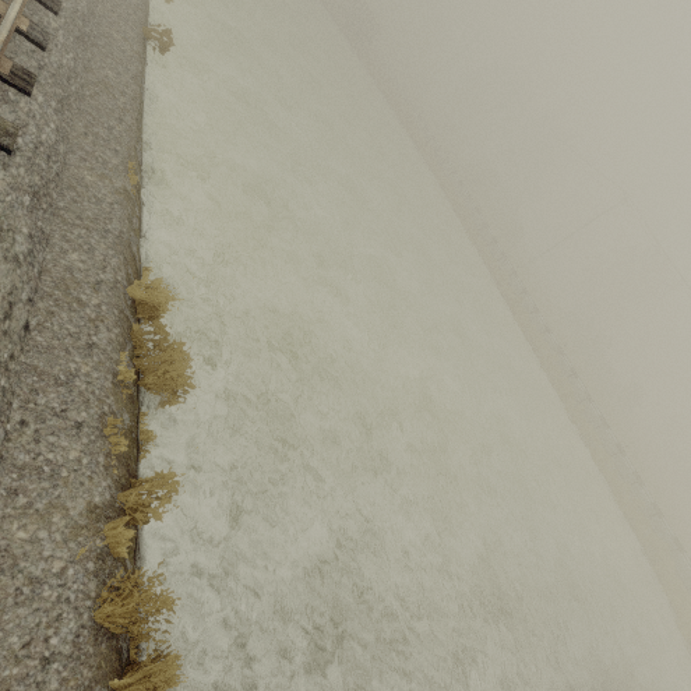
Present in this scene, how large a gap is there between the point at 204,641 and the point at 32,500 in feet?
8.11

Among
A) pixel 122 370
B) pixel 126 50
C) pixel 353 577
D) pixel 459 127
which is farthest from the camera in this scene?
pixel 459 127

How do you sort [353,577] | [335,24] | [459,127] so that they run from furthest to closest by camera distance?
[459,127]
[335,24]
[353,577]

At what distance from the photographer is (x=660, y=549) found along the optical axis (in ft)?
73.3

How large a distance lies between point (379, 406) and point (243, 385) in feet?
13.5

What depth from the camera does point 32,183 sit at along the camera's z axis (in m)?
5.65

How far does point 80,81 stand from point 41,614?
26.2ft

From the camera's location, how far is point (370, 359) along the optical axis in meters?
12.2

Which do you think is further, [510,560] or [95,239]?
[510,560]

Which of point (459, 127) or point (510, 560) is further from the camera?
point (459, 127)

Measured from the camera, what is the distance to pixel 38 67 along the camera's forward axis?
695cm

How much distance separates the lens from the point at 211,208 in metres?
10.7

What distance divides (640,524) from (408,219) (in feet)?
67.1

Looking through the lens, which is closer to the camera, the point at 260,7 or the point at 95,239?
the point at 95,239

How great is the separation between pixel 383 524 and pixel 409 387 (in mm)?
5206

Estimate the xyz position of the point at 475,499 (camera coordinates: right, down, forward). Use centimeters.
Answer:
(354, 418, 1172)

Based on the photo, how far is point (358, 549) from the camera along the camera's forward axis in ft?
24.4

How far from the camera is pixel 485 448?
14.3 m

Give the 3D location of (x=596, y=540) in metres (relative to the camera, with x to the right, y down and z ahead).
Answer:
(10.41, 8.10, 17.58)

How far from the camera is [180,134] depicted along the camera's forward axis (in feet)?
38.5

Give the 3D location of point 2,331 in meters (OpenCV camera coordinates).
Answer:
(-3.22, -0.11, 4.36)
